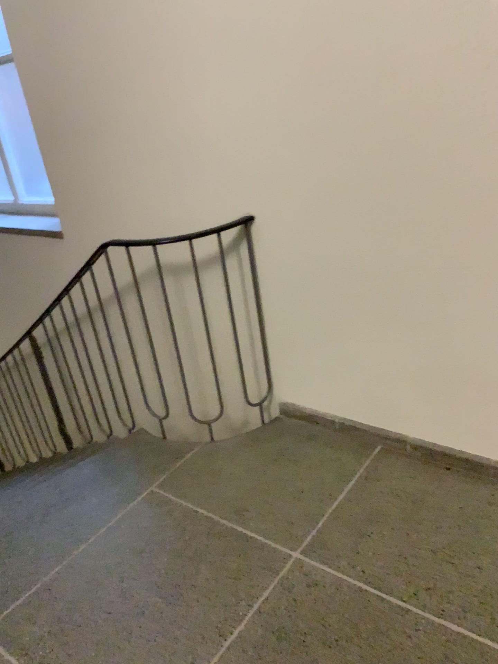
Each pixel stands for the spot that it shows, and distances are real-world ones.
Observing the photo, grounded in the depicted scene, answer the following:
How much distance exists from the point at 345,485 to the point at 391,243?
0.88 metres

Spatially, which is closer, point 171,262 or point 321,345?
point 321,345

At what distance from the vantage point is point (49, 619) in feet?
5.53

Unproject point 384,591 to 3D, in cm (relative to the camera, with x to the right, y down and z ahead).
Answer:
(39, 76, 159)

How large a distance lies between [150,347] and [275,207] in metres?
0.94

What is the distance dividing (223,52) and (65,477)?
178 cm

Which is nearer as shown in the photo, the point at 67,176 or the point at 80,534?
the point at 80,534

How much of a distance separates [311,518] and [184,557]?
1.45ft

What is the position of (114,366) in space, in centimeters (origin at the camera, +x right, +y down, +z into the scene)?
(-66, 20, 273)

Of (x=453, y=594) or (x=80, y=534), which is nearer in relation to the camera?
(x=453, y=594)

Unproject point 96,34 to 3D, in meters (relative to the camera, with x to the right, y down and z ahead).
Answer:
(-0.63, -1.20, 2.30)

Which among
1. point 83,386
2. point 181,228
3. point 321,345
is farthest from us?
point 83,386

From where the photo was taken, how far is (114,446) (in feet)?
8.37

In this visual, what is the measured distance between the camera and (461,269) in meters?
1.75

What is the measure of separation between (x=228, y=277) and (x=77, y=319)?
3.76ft

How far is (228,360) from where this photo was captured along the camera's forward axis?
2.60 meters

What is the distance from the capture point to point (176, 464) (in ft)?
7.50

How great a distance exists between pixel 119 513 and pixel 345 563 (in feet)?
2.78

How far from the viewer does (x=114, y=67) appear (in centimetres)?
231

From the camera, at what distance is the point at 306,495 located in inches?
78.9

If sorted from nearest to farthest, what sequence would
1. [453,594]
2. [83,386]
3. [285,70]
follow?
1. [453,594]
2. [285,70]
3. [83,386]

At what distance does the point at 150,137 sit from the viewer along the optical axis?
235cm

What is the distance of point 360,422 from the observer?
2.27 meters
